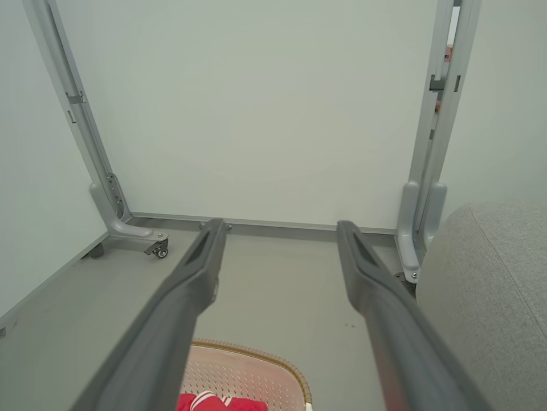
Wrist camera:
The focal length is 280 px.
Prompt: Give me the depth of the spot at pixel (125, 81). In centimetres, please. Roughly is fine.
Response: around 78 cm

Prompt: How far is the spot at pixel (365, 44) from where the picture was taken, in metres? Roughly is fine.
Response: around 0.62 m

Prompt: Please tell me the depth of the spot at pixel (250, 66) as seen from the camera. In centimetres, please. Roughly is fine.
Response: around 69 cm

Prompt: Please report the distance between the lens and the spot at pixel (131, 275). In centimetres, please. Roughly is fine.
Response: around 84 cm

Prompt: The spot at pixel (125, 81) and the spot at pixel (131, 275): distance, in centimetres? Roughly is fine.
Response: around 57 cm

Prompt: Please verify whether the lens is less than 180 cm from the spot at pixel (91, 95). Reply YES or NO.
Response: YES

